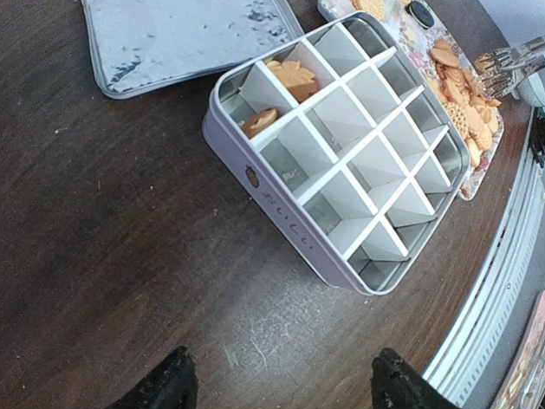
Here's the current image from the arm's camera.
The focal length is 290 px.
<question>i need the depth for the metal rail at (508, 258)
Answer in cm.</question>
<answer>Its depth is about 33.8 cm.</answer>
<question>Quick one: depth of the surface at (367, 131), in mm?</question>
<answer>The surface at (367, 131) sits about 209 mm away.</answer>
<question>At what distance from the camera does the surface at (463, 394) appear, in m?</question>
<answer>0.279 m from the camera.</answer>
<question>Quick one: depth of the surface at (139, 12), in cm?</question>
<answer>Close to 20.3 cm.</answer>
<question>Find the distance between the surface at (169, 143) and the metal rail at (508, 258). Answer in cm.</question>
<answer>roughly 47.0 cm</answer>
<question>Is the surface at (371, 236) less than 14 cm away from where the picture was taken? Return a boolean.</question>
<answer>False</answer>
